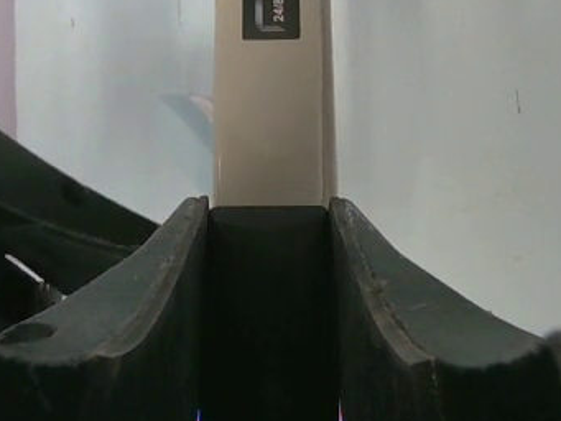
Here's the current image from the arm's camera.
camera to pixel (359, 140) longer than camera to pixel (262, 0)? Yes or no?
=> Yes
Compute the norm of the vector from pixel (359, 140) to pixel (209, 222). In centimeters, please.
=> 21.1cm
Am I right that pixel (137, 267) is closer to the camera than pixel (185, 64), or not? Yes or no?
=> Yes
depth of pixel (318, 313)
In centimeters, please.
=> 12.3cm
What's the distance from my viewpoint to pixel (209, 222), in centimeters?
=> 12.5cm
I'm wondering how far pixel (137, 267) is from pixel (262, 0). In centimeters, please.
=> 5.9cm
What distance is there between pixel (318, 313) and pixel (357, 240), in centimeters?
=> 1.6cm
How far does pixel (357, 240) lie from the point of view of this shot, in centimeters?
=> 11.7cm
